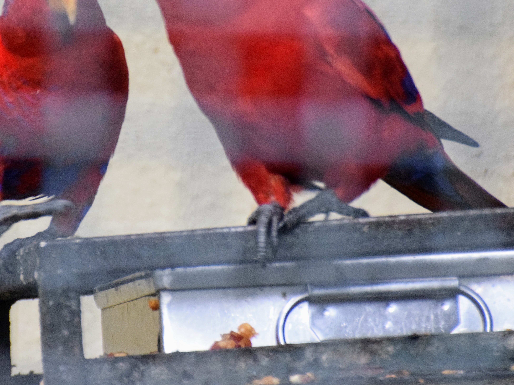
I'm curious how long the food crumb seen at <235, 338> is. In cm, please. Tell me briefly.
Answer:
Approximately 2.0 centimeters.
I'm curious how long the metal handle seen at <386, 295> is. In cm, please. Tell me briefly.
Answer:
Approximately 7.6 centimeters.
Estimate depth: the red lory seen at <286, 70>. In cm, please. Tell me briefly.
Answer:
Depth: 55.5 centimeters.
